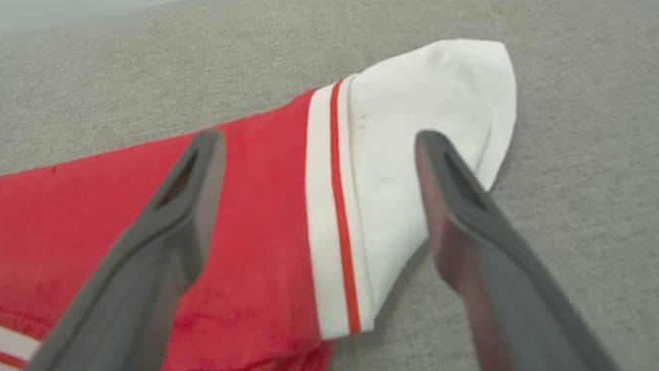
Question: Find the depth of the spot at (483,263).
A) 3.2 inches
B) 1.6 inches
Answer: A

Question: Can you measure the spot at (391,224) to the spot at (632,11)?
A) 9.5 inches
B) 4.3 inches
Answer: A

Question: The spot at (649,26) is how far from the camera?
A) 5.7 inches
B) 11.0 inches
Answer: B

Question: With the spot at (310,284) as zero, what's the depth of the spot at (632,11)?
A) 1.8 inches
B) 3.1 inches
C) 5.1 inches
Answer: C

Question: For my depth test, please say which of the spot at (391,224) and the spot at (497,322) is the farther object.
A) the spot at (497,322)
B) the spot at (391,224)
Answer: B

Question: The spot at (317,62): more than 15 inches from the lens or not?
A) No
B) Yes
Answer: A

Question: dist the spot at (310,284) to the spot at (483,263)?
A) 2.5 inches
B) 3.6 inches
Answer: B

